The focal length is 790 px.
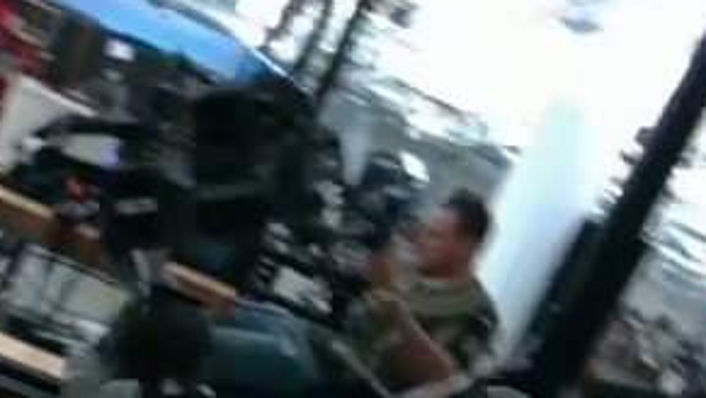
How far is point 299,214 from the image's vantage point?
24.36 inches

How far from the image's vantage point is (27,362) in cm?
69.8

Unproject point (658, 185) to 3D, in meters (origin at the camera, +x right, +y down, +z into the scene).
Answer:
(0.263, -0.009, 0.736)

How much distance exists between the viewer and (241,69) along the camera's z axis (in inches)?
24.34

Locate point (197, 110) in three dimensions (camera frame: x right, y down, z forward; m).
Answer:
(-0.120, -0.067, 0.604)

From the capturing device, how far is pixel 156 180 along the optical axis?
0.582 meters

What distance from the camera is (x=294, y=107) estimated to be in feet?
2.093

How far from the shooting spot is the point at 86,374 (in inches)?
27.50

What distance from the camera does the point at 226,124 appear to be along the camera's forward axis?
60.7 cm

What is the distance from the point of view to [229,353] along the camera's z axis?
0.737 m

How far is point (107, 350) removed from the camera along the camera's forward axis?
0.697m
